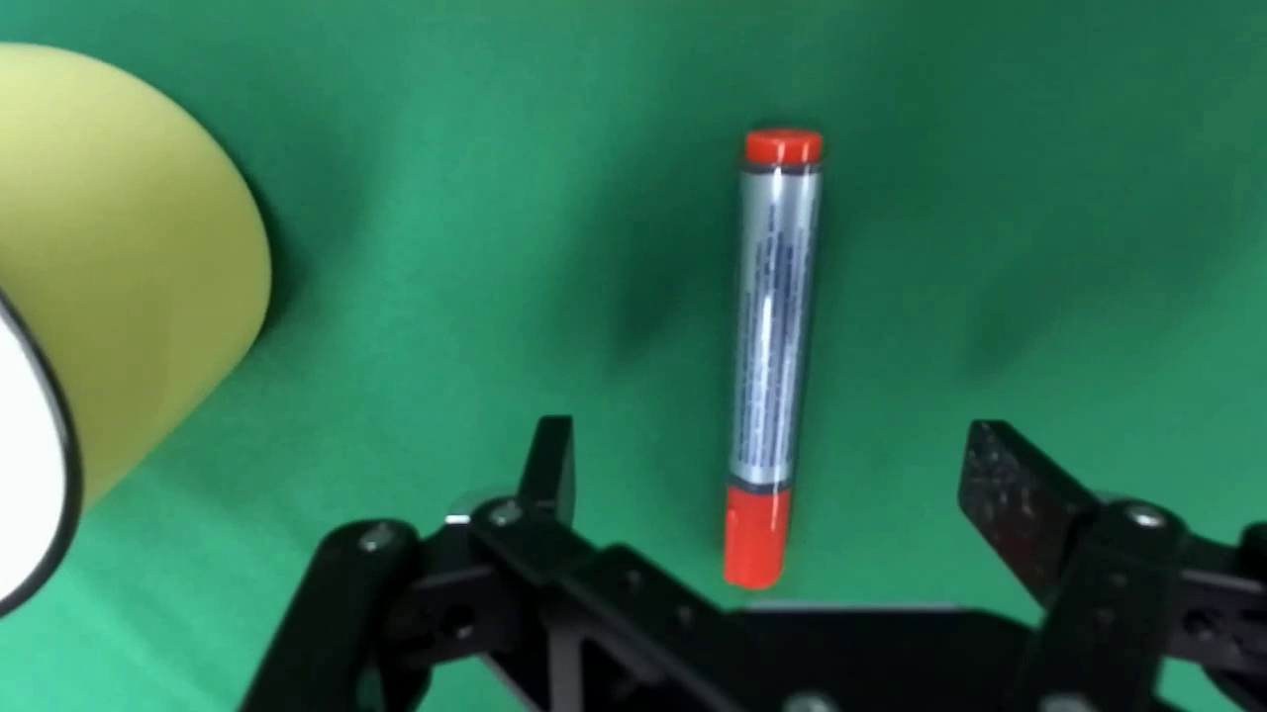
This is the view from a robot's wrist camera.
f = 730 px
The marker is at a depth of 17 cm.
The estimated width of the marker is 2 cm.
